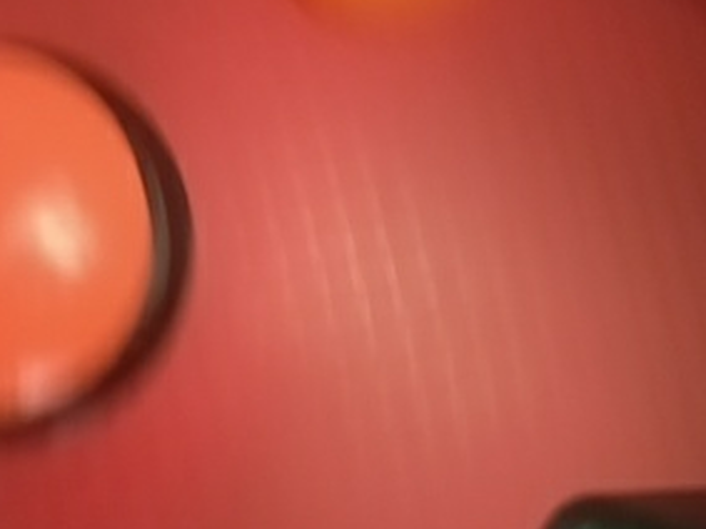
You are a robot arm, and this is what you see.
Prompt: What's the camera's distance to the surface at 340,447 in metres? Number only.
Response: 0.194

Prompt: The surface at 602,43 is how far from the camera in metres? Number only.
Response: 0.217

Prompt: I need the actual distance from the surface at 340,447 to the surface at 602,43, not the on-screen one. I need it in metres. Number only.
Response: 0.119

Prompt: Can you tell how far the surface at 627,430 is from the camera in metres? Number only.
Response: 0.207

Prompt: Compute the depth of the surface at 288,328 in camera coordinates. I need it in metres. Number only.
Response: 0.195

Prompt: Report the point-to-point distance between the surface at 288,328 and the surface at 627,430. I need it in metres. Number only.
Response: 0.087

